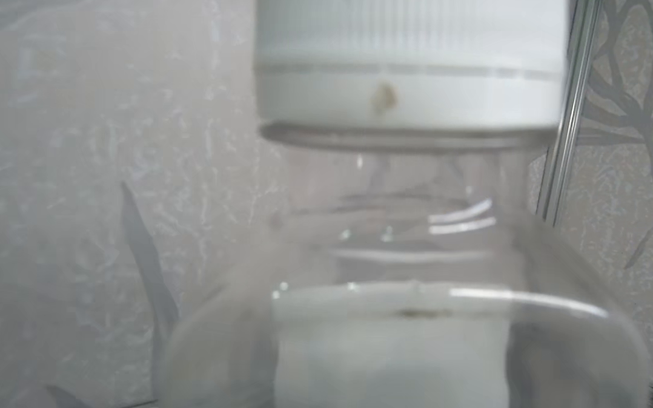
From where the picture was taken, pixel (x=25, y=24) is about 352 mm away.
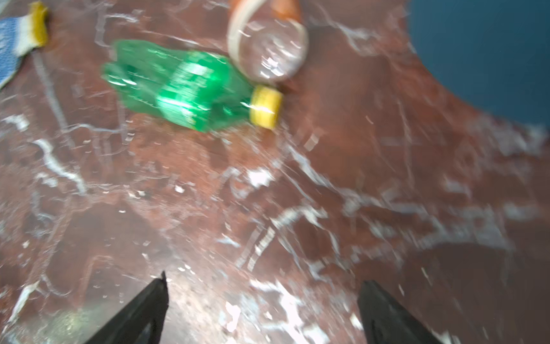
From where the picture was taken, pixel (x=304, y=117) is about 191 mm away.
